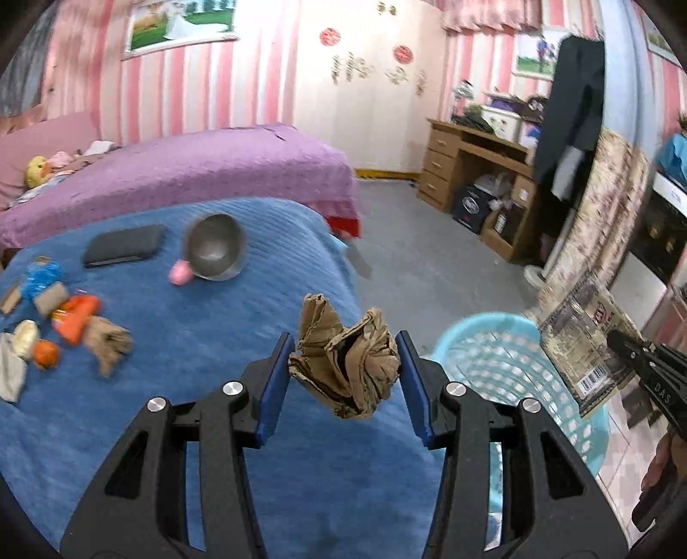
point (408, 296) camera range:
44.0 inches
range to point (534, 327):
10.9 inches
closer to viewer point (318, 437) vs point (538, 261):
point (318, 437)
